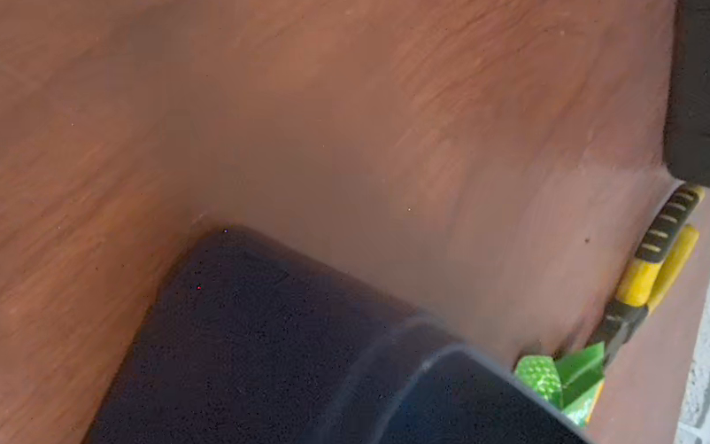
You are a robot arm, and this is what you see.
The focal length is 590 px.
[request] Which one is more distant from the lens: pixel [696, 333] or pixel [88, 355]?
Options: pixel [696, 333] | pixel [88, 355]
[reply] pixel [696, 333]
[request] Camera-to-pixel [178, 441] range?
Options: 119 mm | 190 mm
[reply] 119 mm
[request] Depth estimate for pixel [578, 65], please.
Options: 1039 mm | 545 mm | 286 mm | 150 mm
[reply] 286 mm
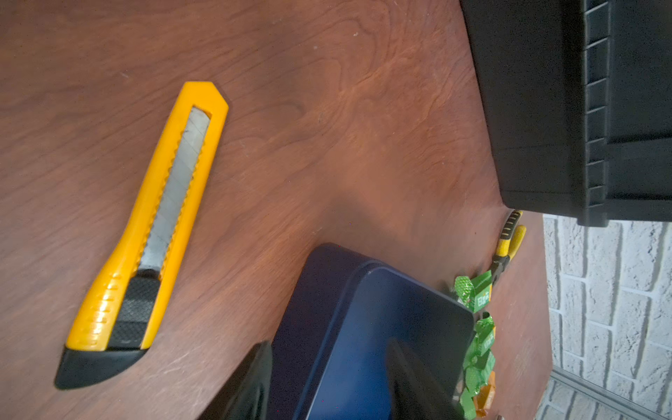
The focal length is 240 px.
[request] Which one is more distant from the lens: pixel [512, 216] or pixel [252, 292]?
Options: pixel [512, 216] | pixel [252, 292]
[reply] pixel [512, 216]
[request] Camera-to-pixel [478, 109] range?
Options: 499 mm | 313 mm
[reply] 313 mm
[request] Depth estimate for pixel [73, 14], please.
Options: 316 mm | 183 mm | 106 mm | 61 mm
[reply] 106 mm
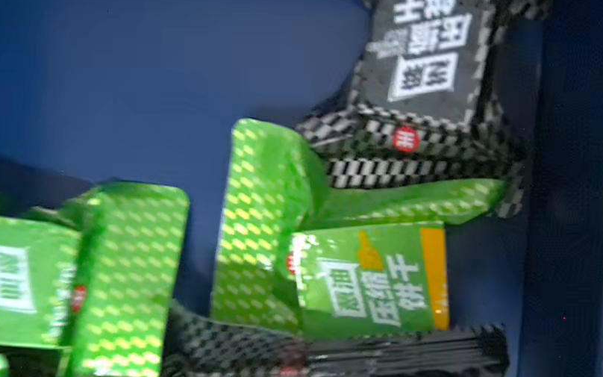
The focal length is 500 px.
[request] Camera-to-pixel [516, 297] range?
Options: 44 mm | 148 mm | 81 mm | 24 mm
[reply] 148 mm
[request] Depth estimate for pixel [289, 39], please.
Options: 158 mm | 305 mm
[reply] 158 mm
